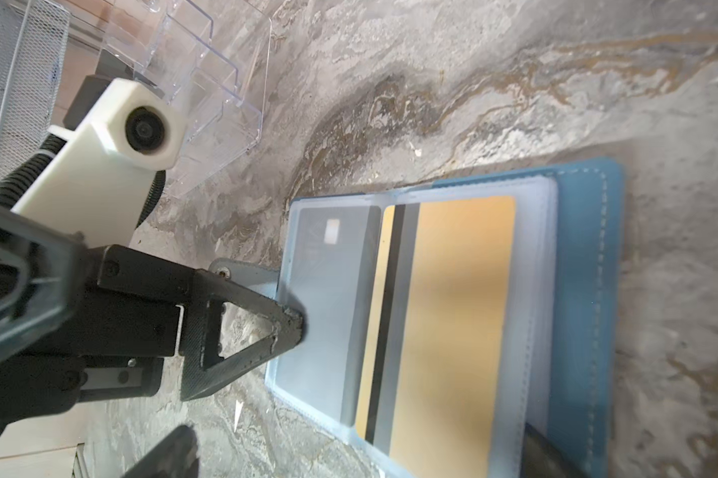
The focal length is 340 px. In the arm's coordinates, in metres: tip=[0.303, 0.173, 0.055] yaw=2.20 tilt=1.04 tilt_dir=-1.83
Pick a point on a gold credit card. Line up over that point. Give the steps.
Gold credit card: at (436, 317)
Going straight down, the gripper lands at: (414, 425)
Gap right in the image: about 0.013 m
Gap up in the image: about 0.033 m
Image right, in the arm's axes = (cos(yaw), sin(yaw)) = (cos(2.20), sin(2.20)) = (-0.589, 0.808)
Image up, in the arm's axes = (-sin(yaw), cos(yaw)) = (-0.808, -0.589)
Move = gap right * image right + gap up * image up = 0.013 * (-0.589, 0.808) + 0.033 * (-0.808, -0.589) = (-0.034, -0.009) m
Target = tip + move = (0.303, 0.173) + (-0.034, -0.009) = (0.269, 0.164) m
Distance to move = sqrt((-0.034)^2 + (-0.009)^2) = 0.035 m
Lined up before moving (within 0.02 m)? 0.035 >= 0.02, so no
